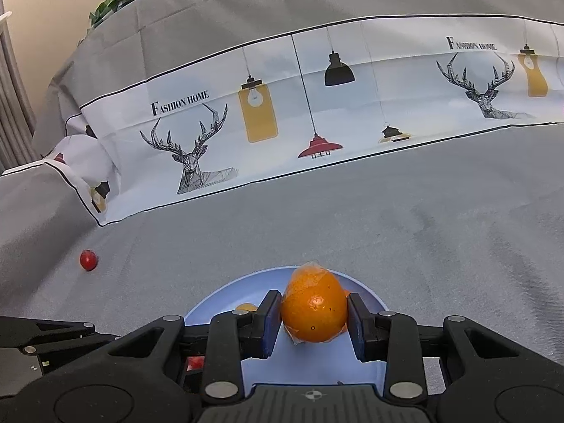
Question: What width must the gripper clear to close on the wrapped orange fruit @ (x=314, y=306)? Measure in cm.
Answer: Just about 2.9 centimeters.

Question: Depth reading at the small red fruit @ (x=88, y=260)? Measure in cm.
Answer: I'd say 40.1 centimeters.

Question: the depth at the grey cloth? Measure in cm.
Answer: Around 28.9 centimeters.

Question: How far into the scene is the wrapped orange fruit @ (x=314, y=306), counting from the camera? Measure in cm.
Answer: Somewhere near 13.2 centimeters.

